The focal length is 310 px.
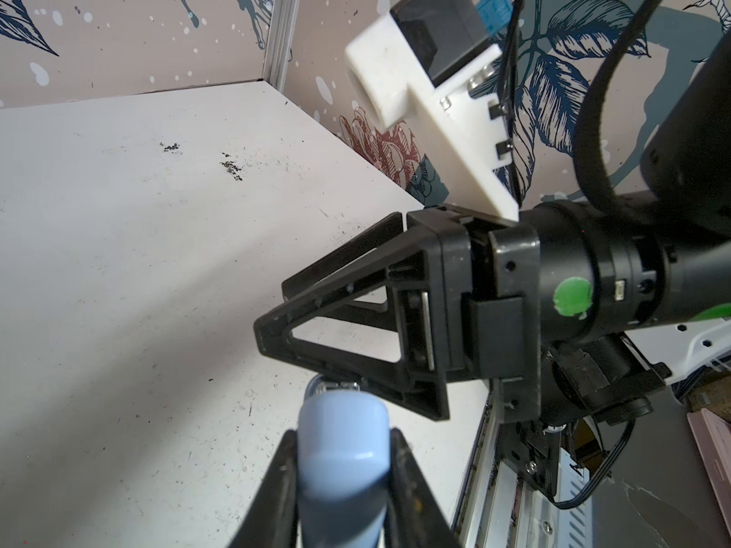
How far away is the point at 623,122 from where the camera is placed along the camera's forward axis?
0.486 meters

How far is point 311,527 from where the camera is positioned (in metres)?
0.074

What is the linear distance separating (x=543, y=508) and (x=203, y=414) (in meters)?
0.363

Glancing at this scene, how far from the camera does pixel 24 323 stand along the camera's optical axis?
0.807 ft

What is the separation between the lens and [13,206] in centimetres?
29.8

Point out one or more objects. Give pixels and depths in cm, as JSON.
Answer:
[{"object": "small light-blue stapler", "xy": [343, 455], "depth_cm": 7.1}]

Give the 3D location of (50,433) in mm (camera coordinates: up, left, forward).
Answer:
(-113, 239, 216)

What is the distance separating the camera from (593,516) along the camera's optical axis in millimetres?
372

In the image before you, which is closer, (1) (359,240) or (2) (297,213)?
(1) (359,240)

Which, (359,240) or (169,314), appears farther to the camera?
(169,314)

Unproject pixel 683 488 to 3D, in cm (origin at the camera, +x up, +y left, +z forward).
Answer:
(-26.8, -42.0, 45.4)

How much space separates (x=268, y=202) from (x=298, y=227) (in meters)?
0.062

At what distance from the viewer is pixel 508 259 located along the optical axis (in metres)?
0.097

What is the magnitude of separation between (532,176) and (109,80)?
74.5cm

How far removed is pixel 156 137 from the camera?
17.66 inches

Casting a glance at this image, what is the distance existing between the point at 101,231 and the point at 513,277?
1.358ft

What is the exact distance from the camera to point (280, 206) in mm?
471

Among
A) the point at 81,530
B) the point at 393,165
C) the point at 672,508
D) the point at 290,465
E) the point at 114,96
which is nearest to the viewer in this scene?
the point at 290,465
